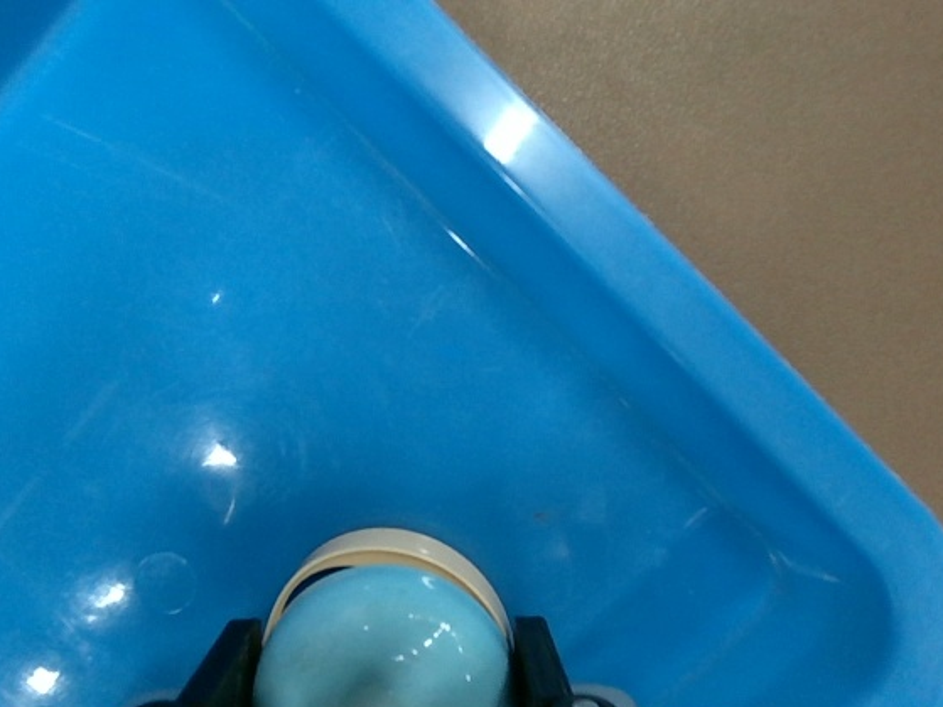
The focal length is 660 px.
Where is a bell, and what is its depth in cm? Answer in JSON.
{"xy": [385, 675], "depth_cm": 12.4}
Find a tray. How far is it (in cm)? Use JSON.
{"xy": [695, 390], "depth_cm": 12.9}
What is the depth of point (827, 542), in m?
0.13
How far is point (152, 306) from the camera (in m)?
0.16
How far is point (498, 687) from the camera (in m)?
0.13
